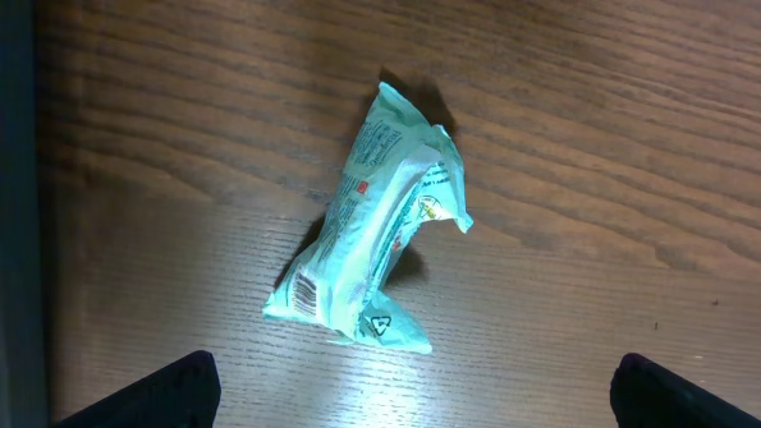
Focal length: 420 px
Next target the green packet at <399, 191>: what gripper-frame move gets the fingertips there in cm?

left: 0.5 cm, up: 1.3 cm, forward: 8.7 cm

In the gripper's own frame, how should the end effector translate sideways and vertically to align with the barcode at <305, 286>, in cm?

left: 4.7 cm, down: 3.0 cm

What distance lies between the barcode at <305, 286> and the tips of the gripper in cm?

9.8 cm

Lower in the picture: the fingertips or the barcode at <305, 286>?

the fingertips

